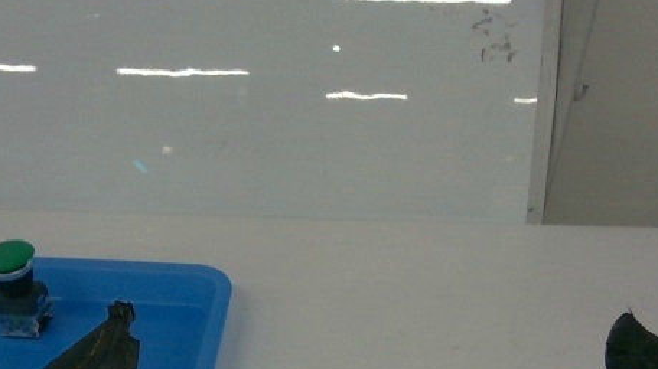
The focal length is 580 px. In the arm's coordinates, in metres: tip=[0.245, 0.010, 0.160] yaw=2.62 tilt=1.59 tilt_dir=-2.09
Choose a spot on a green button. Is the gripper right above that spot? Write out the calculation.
Green button: at (7, 257)
Where the gripper would land: below the picture
Error right in the picture ≈ -0.244 m
Error up in the picture ≈ 0.282 m
Picture right, in the arm's axes = (cos(yaw), sin(yaw)) = (cos(2.62), sin(2.62)) = (-0.867, 0.498)
Picture up, in the arm's axes = (-sin(yaw), cos(yaw)) = (-0.498, -0.867)
Move = error right × picture right + error up × picture up = -0.244 × (-0.867, 0.498) + 0.282 × (-0.498, -0.867) = (0.071, -0.366) m
Goal = tip + move = (0.245, 0.010) + (0.071, -0.366) = (0.316, -0.356) m
Distance to move = √(0.071² + (-0.366)²) = 0.373 m
Lined up (within 0.02 m)? 0.373 ≥ 0.02, so no
